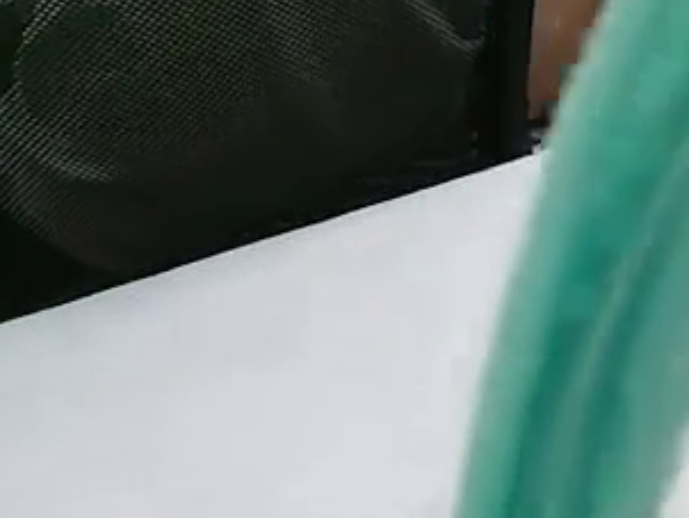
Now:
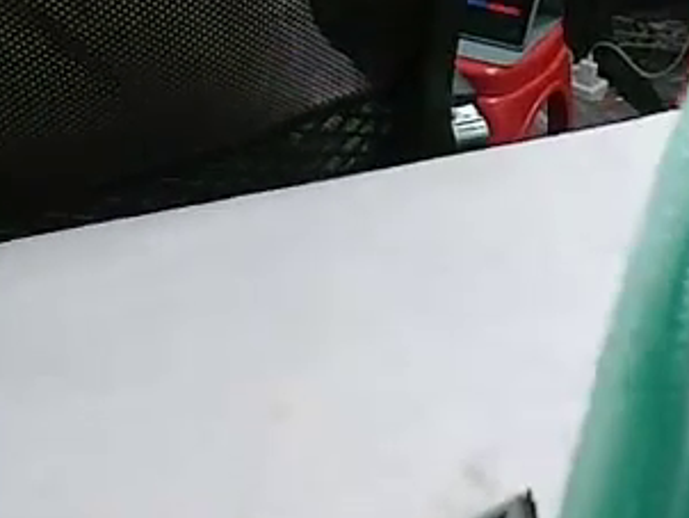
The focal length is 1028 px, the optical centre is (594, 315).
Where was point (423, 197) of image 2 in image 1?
[511, 203]
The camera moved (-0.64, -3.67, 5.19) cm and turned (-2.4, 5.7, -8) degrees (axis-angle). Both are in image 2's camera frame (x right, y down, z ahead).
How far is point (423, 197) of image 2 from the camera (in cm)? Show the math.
In image 1: (511, 203)
Lens distortion: small
Without the rotation = (511, 203) rotated by (2.4, -5.7, 8) degrees = (426, 140)
Parallax in y = 140 − 197 = -57 px
Pixels from centre = 140 − 315 = -175 px
Depth = (focal length × move down − pixels from centre × move ahead) / parallax = (1028 × (-3.67) − (-175) × 5.19) / (-57) = (-3772.76 − (-908.25)) / (-57) = -2864.51 / (-57) = 50.3 cm
